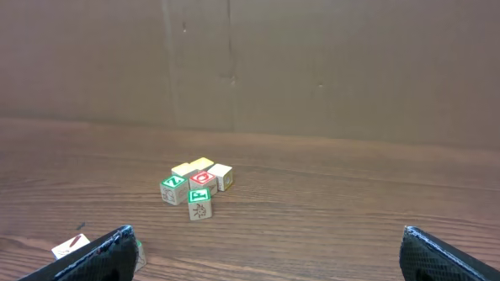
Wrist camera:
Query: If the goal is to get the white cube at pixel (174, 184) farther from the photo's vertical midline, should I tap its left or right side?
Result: Right
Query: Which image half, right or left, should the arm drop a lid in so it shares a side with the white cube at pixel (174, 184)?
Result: Left
